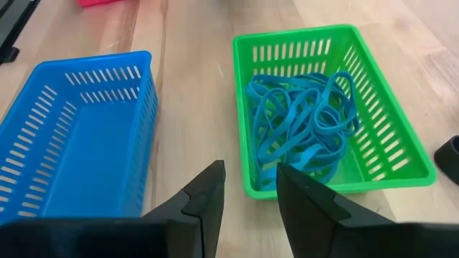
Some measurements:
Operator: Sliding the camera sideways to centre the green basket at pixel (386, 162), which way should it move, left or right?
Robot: right
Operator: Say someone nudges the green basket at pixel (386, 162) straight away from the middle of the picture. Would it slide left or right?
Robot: right
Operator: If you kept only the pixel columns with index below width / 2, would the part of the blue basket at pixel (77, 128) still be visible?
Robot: yes
